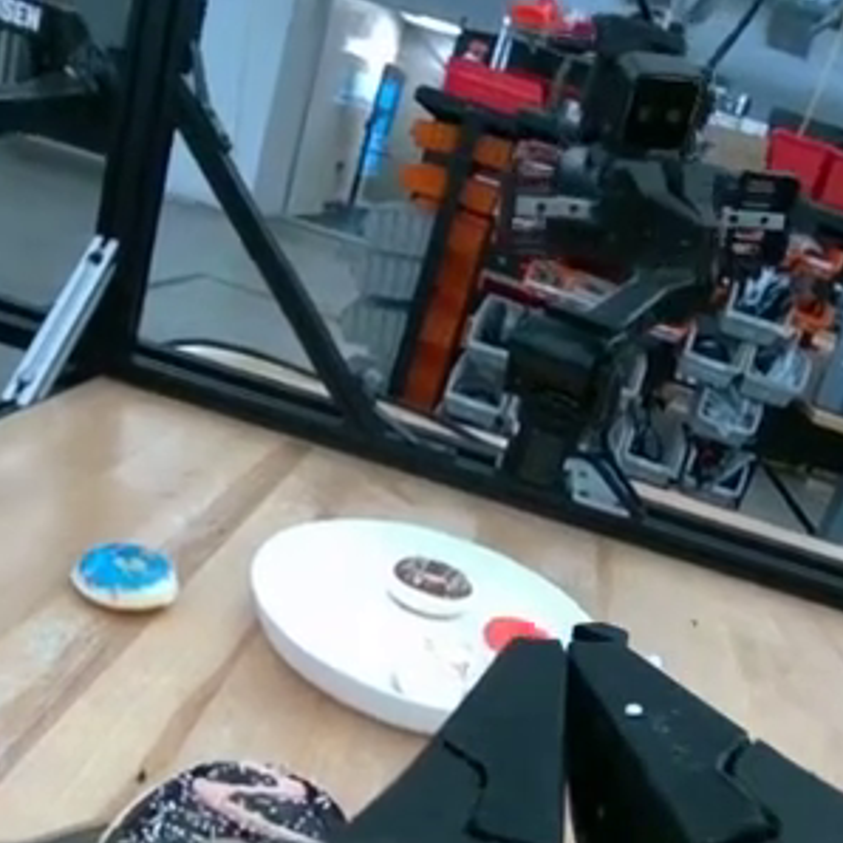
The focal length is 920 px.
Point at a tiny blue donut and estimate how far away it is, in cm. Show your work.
Pixel: (123, 578)
Edge pixels: (72, 577), (176, 577)
Apparent size = 176 − 72 = 104 px
Real size ≈ 4.8 cm
Distance = focal length × real size ÷ apparent size = 920 × 4.8 ÷ 104 = 42.5 cm
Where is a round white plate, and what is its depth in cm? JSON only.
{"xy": [383, 643], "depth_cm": 46.0}
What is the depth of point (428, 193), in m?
2.386
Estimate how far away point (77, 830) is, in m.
0.306
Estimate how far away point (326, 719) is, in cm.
40.1
